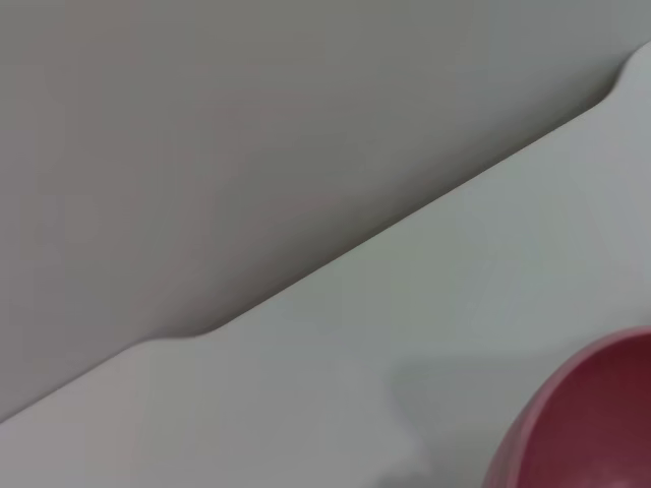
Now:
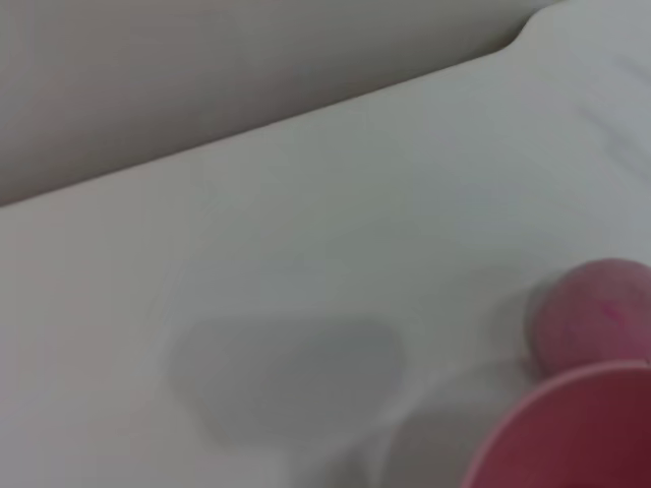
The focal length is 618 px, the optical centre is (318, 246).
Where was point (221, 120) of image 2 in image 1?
[389, 209]
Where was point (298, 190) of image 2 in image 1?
[462, 258]
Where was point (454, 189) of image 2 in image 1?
[604, 231]
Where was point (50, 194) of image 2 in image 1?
[275, 298]
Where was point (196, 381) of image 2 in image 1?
[410, 430]
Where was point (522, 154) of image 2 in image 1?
out of view
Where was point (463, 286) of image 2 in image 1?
[627, 319]
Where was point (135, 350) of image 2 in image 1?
[359, 410]
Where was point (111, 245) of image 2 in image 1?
[325, 330]
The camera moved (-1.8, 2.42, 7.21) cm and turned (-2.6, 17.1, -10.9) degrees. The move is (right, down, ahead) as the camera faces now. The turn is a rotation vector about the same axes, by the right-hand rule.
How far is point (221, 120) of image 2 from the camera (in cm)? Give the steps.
Match in image 1: (389, 209)
Lens distortion: small
Corrected for the turn = (389, 209) rotated by (2.6, -17.1, 10.9) degrees = (213, 177)
Shift in y = 177 - 120 = 57 px
Pixels from centre = 177 - 246 = -69 px
Depth = (focal length × move down - pixels from centre × move ahead) / shift = (618 × 2.42 - (-69) × 7.21) / 57 = (1495.56 - (-497.49)) / 57 = 1993.05 / 57 = 35.0 cm
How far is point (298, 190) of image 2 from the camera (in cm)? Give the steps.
Match in image 1: (462, 258)
Lens distortion: small
Corrected for the turn = (462, 258) rotated by (2.6, -17.1, 10.9) degrees = (274, 239)
Shift in y = 239 - 190 = 49 px
Pixels from centre = 239 - 246 = -7 px
Depth = (focal length × move down - pixels from centre × move ahead) / shift = (618 × 2.42 - (-7) × 7.21) / 49 = (1495.56 - (-50.47)) / 49 = 1546.03 / 49 = 31.6 cm
